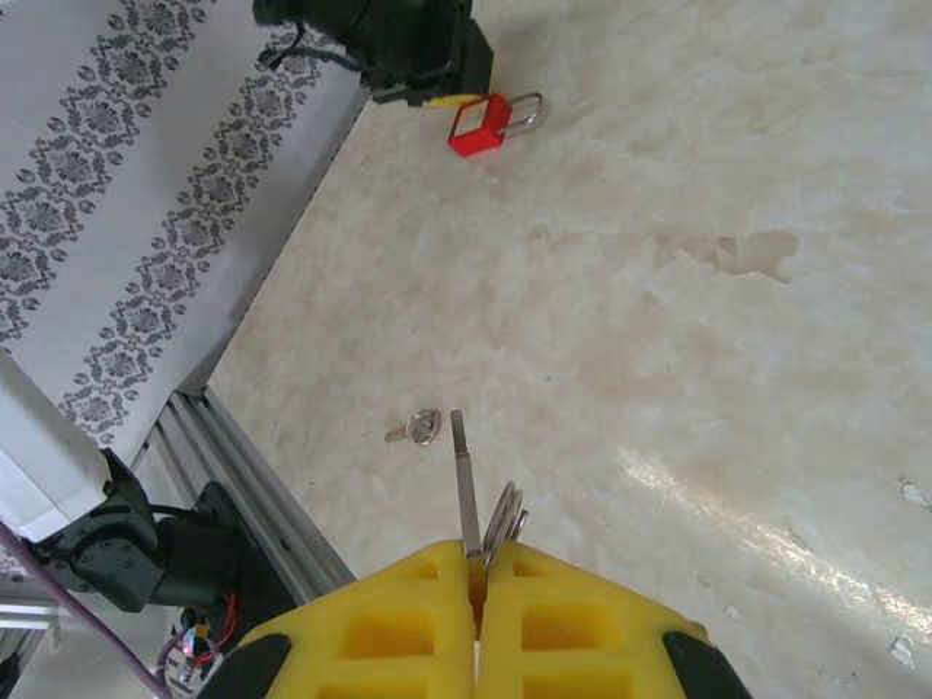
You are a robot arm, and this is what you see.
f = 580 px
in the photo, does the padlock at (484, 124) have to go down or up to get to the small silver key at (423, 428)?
down
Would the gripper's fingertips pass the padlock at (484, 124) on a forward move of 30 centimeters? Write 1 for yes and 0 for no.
0
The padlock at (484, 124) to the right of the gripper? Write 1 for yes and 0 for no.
1
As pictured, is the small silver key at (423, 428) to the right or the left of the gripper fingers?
left
